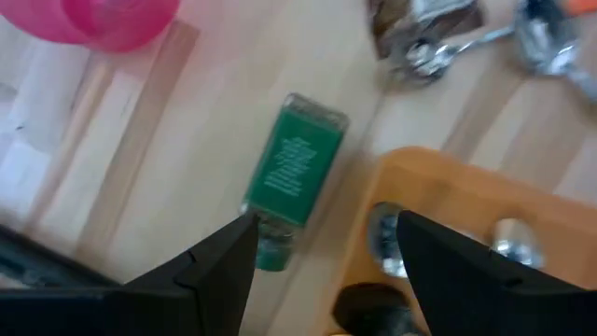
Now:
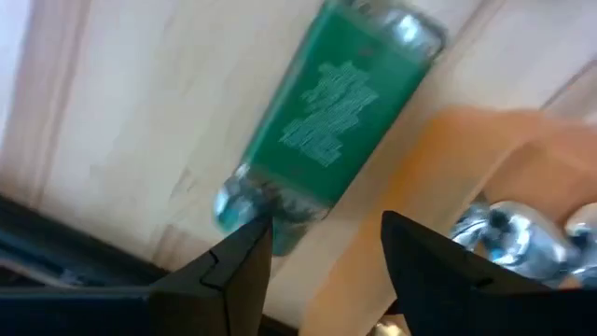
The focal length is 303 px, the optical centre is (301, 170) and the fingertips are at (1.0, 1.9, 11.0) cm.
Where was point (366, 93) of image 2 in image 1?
[309, 152]
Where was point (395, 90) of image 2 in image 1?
[326, 148]
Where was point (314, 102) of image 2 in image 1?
[281, 159]
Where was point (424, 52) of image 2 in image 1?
[338, 127]
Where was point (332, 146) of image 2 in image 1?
[295, 184]
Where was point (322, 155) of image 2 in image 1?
[290, 190]
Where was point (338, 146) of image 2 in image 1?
[299, 184]
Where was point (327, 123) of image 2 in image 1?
[290, 171]
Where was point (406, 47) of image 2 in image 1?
[328, 126]
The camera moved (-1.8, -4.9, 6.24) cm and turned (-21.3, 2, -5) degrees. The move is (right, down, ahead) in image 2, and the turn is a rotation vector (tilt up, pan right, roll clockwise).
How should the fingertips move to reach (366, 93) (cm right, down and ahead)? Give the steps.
Same point in image 1: (309, 152)
Lens distortion: small
Without the rotation = (309, 152) rotated by (21.3, -2, 5) degrees = (306, 31)
Parallax in y = 31 - 93 = -62 px
Pixels from centre = 31 - 170 = -139 px
Depth = (focal length · move down - pixels from centre · move ahead) / parallax = (303 · (-4.9) - (-139) · 6.24) / (-62) = (-1484.7 - (-867.36)) / (-62) = -617.34 / (-62) = 10.0 cm
Right of the camera = (x - centre x) · depth / focal length = (366 - 301) · 10.0 / 303 = 2.1 cm
Down from the camera = (y - centre y) · depth / focal length = (93 - 170) · 10.0 / 303 = -2.5 cm
From the fingertips = (right, down, depth) - fingertips = (2.1, -2.5, 10.0) - (1.0, 1.9, 11.0) = (1.1, -4.4, -1.0) cm
Between the fingers? no
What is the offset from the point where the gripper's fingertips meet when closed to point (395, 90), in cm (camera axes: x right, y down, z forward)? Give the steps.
Same point in image 1: (326, 148)
Lens distortion: small
Without the rotation = (326, 148) rotated by (21.3, -2, 5) degrees = (325, 28)
Parallax in x = 325 - 395 = -70 px
Pixels from centre = 325 - 301 = 24 px
Depth = (focal length · move right - pixels from centre · move ahead) / parallax = (303 · (-1.8) - 24 · 6.24) / (-70) = (-545.4 - 149.76) / (-70) = -695.16 / (-70) = 9.9 cm
Right of the camera = (x - centre x) · depth / focal length = (395 - 301) · 9.9 / 303 = 3.1 cm
Down from the camera = (y - centre y) · depth / focal length = (90 - 170) · 9.9 / 303 = -2.6 cm
From the fingertips = (right, down, depth) - fingertips = (3.1, -2.6, 9.9) - (1.0, 1.9, 11.0) = (2.1, -4.5, -1.1) cm
Between the fingers? no
